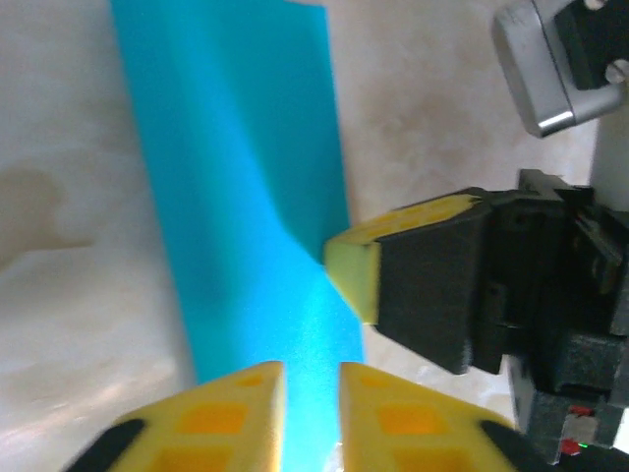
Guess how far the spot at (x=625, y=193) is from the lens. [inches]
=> Approximately 4.4 inches.
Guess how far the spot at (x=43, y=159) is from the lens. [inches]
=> Approximately 4.3 inches.
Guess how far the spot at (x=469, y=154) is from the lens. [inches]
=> Approximately 8.7 inches.
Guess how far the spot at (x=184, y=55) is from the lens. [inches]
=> Approximately 5.0 inches.
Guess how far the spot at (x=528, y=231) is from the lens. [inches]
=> Approximately 4.8 inches.
